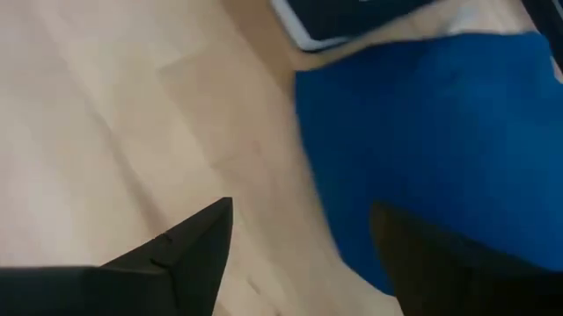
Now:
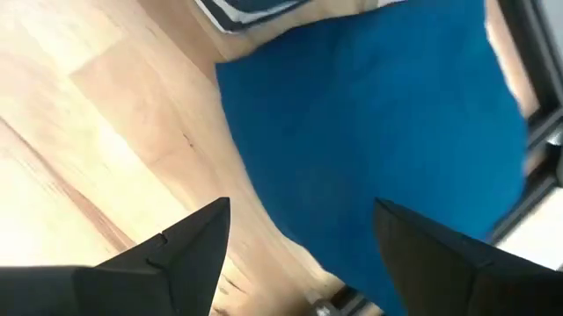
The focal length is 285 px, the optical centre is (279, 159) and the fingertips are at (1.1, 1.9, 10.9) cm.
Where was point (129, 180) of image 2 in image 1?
[191, 177]
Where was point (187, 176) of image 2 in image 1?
[249, 180]
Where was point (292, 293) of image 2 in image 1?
out of view
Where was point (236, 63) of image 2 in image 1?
[315, 72]
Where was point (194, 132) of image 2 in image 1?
[263, 139]
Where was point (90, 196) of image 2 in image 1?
[150, 189]
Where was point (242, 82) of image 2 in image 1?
[318, 89]
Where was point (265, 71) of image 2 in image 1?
[343, 80]
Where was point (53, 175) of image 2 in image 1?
[119, 165]
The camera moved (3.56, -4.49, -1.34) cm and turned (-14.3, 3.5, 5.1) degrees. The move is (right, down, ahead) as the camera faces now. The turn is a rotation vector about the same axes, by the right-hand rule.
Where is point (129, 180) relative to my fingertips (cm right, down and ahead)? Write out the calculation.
In image 1: (191, 177)
Lens distortion: small
With the camera's turn undone = (191, 177) rotated by (14.3, -3.5, -5.1) degrees = (169, 114)
Shift in y = 114 - 180 = -66 px
Pixels from centre = 114 - 159 = -45 px
Depth = (focal length * move down - pixels from centre * move ahead) / shift = (285 * (-4.49) - (-45) * (-1.34)) / (-66) = (-1279.65 - 60.3) / (-66) = -1339.95 / (-66) = 20.3 cm
Right of the camera = (x - centre x) * depth / focal length = (129 - 279) * 20.3 / 285 = -10.7 cm
Down from the camera = (y - centre y) * depth / focal length = (180 - 159) * 20.3 / 285 = 1.5 cm
From the fingertips = (right, down, depth) - fingertips = (-10.7, 1.5, 20.3) - (1.1, 1.9, 10.9) = (-11.8, -0.4, 9.4) cm
If I closed now, would that point be between the fingertips? no
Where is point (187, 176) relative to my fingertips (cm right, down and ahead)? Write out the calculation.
In image 1: (249, 180)
Lens distortion: small
With the camera's turn undone = (249, 180) rotated by (14.3, -3.5, -5.1) degrees = (230, 112)
Shift in y = 112 - 176 = -64 px
Pixels from centre = 112 - 159 = -47 px
Depth = (focal length * move down - pixels from centre * move ahead) / shift = (285 * (-4.49) - (-47) * (-1.34)) / (-64) = (-1279.65 - 62.98) / (-64) = -1342.63 / (-64) = 21.0 cm
Right of the camera = (x - centre x) * depth / focal length = (187 - 279) * 21.0 / 285 = -6.8 cm
Down from the camera = (y - centre y) * depth / focal length = (176 - 159) * 21.0 / 285 = 1.3 cm
From the fingertips = (right, down, depth) - fingertips = (-6.8, 1.3, 21.0) - (1.1, 1.9, 10.9) = (-7.9, -0.6, 10.1) cm
If I closed now, would that point be between the fingertips? no
